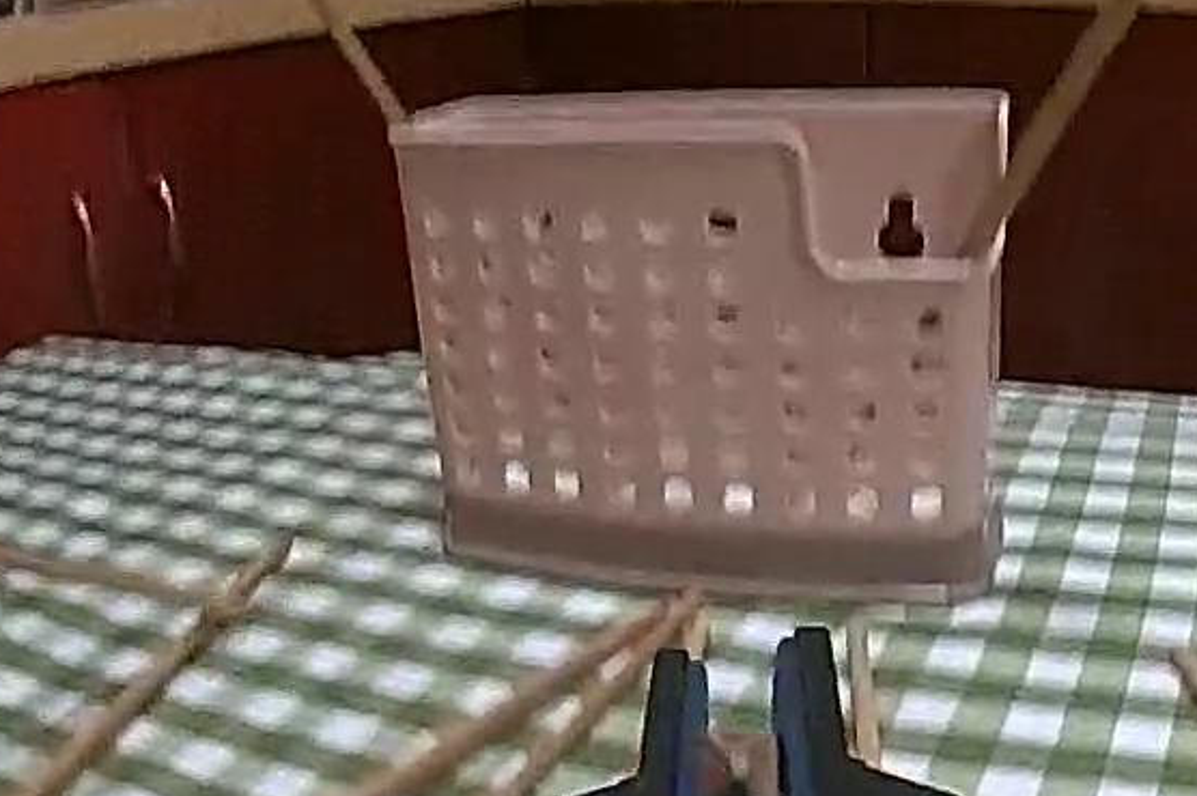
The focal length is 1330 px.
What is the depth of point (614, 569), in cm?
41.9
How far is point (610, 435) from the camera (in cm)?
40.4
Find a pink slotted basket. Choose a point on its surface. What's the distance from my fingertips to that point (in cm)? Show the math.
Where the fingertips would meet: at (745, 727), depth ≈ 12.9 cm
Pink slotted basket: at (683, 371), depth ≈ 39.0 cm
Forward = object depth − fingertip depth = 39.0 − 12.9 = 26.1 cm
Right of the fingertips ≈ -1.6 cm
Down from the fingertips ≈ -3.4 cm
Straight-line distance = √(forward² + right² + down²) = √(26.1² + (-1.6)² + (-3.4)²) = 26.4 cm
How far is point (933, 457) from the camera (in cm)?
38.5
